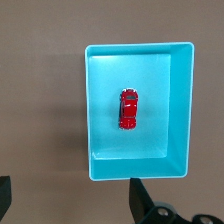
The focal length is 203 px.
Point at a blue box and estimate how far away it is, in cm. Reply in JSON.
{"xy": [139, 168], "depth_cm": 52.7}
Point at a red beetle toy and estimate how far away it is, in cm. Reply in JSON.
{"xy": [128, 109], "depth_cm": 51.9}
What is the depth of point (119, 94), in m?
0.555
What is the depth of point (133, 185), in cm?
13.4
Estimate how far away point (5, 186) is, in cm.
14.0
